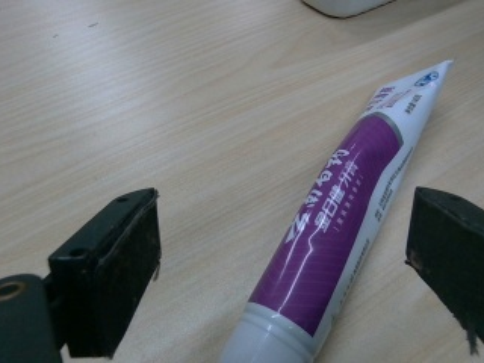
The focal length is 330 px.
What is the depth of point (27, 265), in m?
0.147
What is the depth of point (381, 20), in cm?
27.8
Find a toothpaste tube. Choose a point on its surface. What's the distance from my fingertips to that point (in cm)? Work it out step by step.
Where the fingertips would meet: at (286, 203), depth ≈ 11.4 cm
Toothpaste tube: at (297, 298), depth ≈ 10.9 cm
Ahead = object depth - fingertip depth = 10.9 - 11.4 = -0.5 cm
Right of the fingertips ≈ 0.3 cm
Down from the fingertips ≈ 3.1 cm
Distance = √(ahead² + right² + down²) = √((-0.5)² + 0.3² + 3.1²) = 3.2 cm
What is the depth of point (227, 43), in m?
0.261
